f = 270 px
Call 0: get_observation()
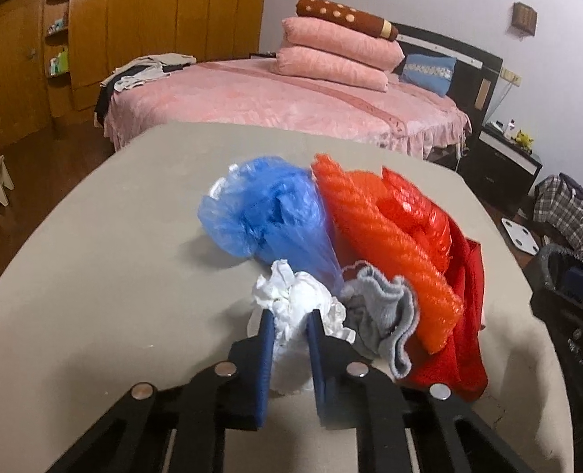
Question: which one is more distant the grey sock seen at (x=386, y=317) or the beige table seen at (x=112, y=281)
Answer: The beige table.

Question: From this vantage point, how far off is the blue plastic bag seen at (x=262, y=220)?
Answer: 18.6 centimeters.

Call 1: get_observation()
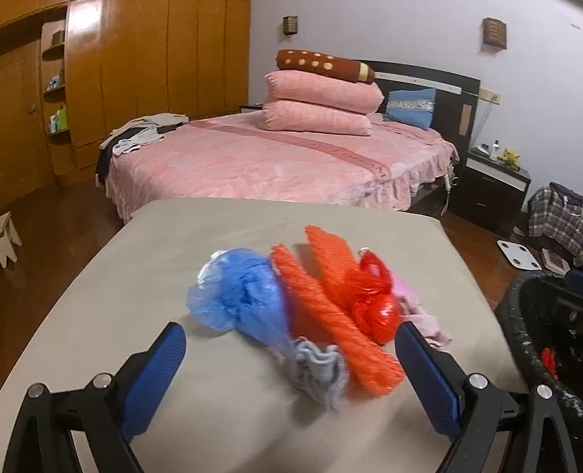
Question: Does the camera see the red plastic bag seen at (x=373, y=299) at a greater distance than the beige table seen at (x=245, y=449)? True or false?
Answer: True.

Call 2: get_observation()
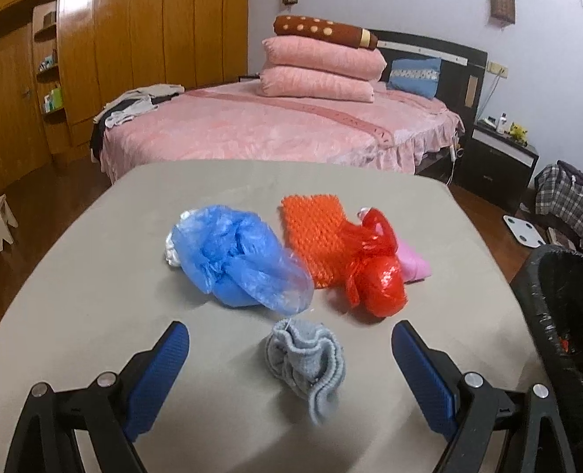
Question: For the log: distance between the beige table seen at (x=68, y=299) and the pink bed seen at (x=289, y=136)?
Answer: 67.0 centimeters.

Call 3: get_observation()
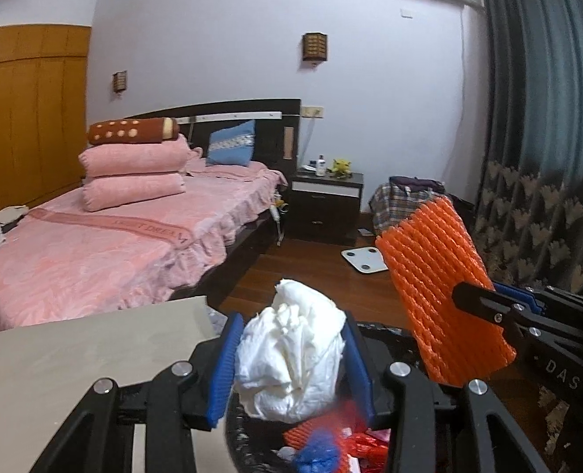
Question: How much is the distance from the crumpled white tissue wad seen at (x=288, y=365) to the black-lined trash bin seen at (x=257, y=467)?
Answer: 23.0 centimeters.

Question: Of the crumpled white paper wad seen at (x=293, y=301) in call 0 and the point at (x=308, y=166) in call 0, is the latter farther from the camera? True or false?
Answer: True.

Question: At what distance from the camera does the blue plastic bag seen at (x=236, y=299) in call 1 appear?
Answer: 23.1 centimeters.

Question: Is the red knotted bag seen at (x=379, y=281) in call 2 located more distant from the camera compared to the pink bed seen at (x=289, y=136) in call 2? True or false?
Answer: False.

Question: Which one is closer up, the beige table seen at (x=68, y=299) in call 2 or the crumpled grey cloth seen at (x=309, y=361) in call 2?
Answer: The crumpled grey cloth.

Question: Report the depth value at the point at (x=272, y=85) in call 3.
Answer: 196.9 centimeters.

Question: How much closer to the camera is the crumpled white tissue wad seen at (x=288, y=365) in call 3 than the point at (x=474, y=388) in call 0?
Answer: 4.1 centimeters.

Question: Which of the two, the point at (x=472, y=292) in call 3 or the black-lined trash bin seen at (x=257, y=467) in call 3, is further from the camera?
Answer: The black-lined trash bin seen at (x=257, y=467) in call 3.

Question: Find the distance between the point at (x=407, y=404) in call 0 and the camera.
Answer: 6.3 centimeters.

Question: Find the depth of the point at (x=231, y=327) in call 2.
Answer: 19.7 centimeters.

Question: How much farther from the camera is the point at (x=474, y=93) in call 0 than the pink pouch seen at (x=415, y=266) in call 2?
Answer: 125.2 centimeters.

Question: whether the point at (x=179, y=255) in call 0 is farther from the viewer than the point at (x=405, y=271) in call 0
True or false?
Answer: True.

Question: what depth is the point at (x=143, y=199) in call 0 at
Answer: 25.8 centimeters.

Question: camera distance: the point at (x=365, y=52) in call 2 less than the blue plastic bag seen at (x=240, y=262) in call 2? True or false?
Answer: False.

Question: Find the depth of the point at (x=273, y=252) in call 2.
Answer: 20.3 centimeters.

